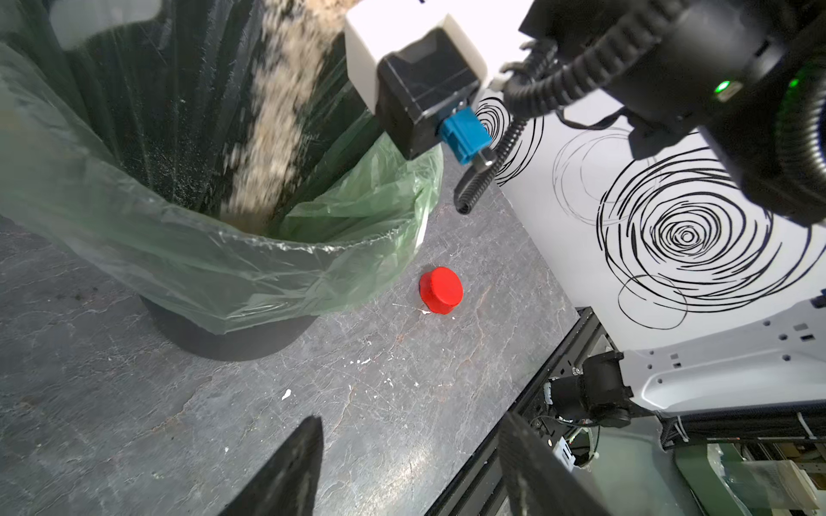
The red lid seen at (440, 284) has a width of 7.0 centimeters.
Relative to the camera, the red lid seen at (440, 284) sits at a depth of 46.0 centimeters.
